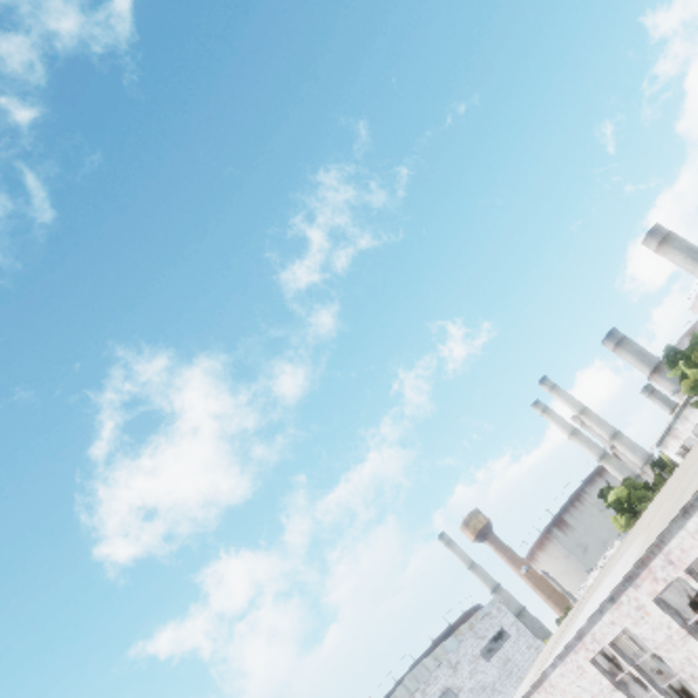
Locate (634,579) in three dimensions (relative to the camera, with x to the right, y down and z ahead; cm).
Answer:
(636, 509, 1425)

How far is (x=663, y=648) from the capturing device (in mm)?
14955

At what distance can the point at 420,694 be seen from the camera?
172 ft

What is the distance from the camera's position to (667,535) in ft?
40.6

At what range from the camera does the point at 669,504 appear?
14.2 metres

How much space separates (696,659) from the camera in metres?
14.1

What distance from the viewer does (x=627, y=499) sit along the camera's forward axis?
4121cm

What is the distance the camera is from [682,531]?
11930 mm

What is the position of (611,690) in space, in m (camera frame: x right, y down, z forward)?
(7.64, 9.82, 18.68)

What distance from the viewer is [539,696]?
78.9 feet

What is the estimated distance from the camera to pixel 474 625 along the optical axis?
54.8 metres

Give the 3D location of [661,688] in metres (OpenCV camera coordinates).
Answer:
(8.05, 8.66, 16.44)
